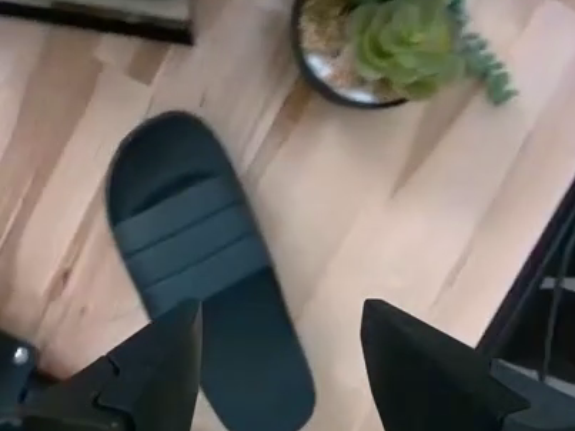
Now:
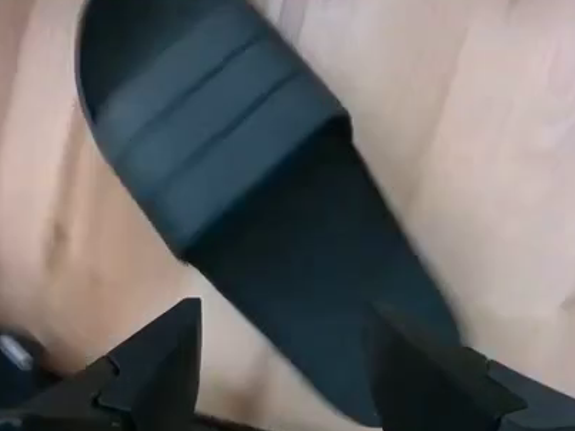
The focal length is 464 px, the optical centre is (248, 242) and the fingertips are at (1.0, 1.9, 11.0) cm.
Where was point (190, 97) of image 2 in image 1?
[182, 229]
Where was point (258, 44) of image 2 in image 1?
[232, 208]
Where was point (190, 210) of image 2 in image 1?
[168, 300]
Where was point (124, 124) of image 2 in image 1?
[135, 235]
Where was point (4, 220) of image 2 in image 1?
[27, 257]
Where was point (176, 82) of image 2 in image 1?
[175, 217]
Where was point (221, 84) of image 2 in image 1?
[204, 226]
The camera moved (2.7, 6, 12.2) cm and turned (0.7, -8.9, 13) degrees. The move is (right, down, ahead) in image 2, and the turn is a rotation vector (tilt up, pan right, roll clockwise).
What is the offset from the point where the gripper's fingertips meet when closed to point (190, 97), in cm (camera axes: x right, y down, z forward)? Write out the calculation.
In image 1: (182, 229)
Lens distortion: small
Without the rotation = (182, 229) rotated by (-0.7, 8.9, -13) degrees = (253, 242)
Parallax in y = 242 − 97 = 145 px
Pixels from centre = 242 − 242 = 0 px
Depth = (focal length × move down − pixels from centre × move ahead) ÷ parallax = (464 × 6 − 0 × 12.2) ÷ 145 = (2784 − 0) ÷ 145 = 2784 ÷ 145 = 19.2 cm
Right of the camera = (x − centre x) × depth ÷ focal length = (190 − 248) × 19.2 ÷ 464 = -2.4 cm
Down from the camera = (y − centre y) × depth ÷ focal length = (97 − 242) × 19.2 ÷ 464 = -6.0 cm
Offset = (right, down, depth) − fingertips = (-2.4, -6.0, 19.2) − (1.0, 1.9, 11.0) = (-3.4, -7.9, 8.2) cm
If I closed now, would that point be between the fingertips? no
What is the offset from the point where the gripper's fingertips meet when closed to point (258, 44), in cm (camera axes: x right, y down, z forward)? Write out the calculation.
In image 1: (232, 208)
Lens distortion: small
Without the rotation = (232, 208) rotated by (-0.7, 8.9, -13) degrees = (297, 210)
Parallax in y = 210 − 44 = 166 px
Pixels from centre = 210 − 242 = -32 px
Depth = (focal length × move down − pixels from centre × move ahead) ÷ parallax = (464 × 6 − (-32) × 12.2) ÷ 166 = (2784 − (-390.4)) ÷ 166 = 3174.4 ÷ 166 = 19.1 cm
Right of the camera = (x − centre x) × depth ÷ focal length = (258 − 248) × 19.1 ÷ 464 = 0.4 cm
Down from the camera = (y − centre y) × depth ÷ focal length = (44 − 242) × 19.1 ÷ 464 = -8.2 cm
Offset = (right, down, depth) − fingertips = (0.4, -8.2, 19.1) − (1.0, 1.9, 11.0) = (-0.6, -10.1, 8.1) cm
If I closed now, would that point be between the fingertips? no
